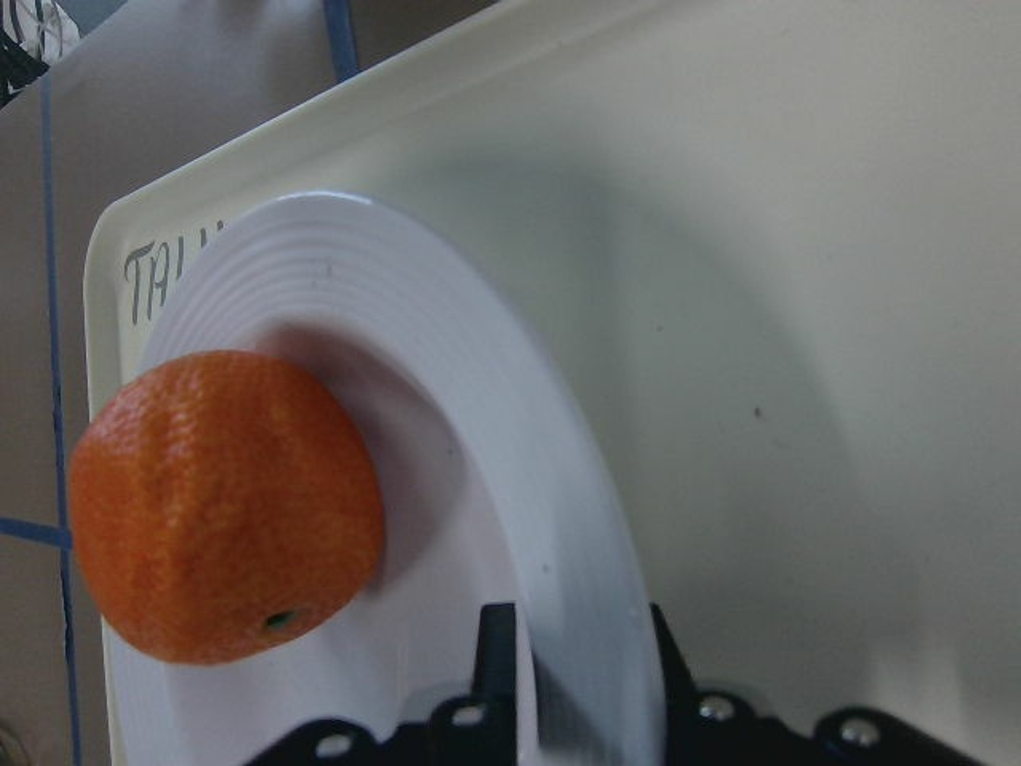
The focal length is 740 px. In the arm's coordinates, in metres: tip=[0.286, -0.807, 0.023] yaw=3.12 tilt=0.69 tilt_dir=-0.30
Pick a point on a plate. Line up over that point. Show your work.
Plate: pixel (324, 280)
Going straight down, the gripper lands at: (568, 650)
Error right in the picture ~ -0.048 m
Error up in the picture ~ 0.083 m
Picture right, in the arm's axes = (cos(yaw), sin(yaw)) = (cos(3.12), sin(3.12)) = (-1.000, 0.022)
Picture up, in the arm's axes = (-sin(yaw), cos(yaw)) = (-0.022, -1.000)
Move = error right * picture right + error up * picture up = -0.048 * (-1.000, 0.022) + 0.083 * (-0.022, -1.000) = (0.046, -0.084) m
New position = tip + move = (0.286, -0.807) + (0.046, -0.084) = (0.332, -0.891) m
Length of the move = sqrt(0.046**2 + (-0.084)**2) = 0.096 m
Already lined up (within 0.02 m)? 0.096 >= 0.02, so no
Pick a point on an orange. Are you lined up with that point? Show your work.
Orange: pixel (225, 487)
Going straight down, the gripper lands at: (568, 650)
Error right in the picture ~ -0.068 m
Error up in the picture ~ 0.036 m
Picture right, in the arm's axes = (cos(yaw), sin(yaw)) = (cos(3.12), sin(3.12)) = (-1.000, 0.022)
Picture up, in the arm's axes = (-sin(yaw), cos(yaw)) = (-0.022, -1.000)
Move = error right * picture right + error up * picture up = -0.068 * (-1.000, 0.022) + 0.036 * (-0.022, -1.000) = (0.067, -0.037) m
New position = tip + move = (0.286, -0.807) + (0.067, -0.037) = (0.353, -0.844) m
Length of the move = sqrt(0.067**2 + (-0.037)**2) = 0.077 m
Lined up (within 0.02 m)? 0.077 >= 0.02, so no
